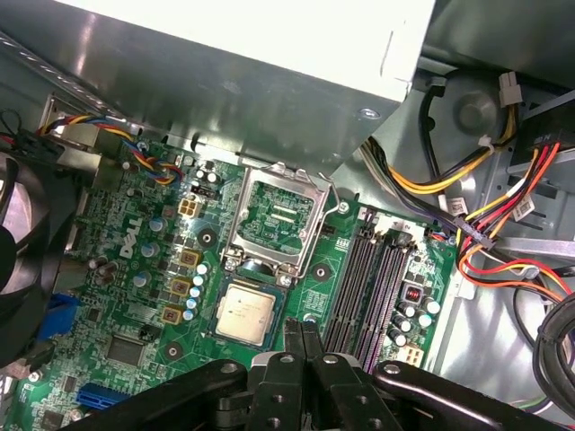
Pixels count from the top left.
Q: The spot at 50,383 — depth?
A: about 8.9 inches
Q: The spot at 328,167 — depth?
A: about 7.7 inches
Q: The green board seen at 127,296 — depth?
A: about 8.9 inches
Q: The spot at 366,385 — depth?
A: about 3.7 inches
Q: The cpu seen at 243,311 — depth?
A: about 8.7 inches
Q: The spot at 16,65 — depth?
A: about 6.2 inches
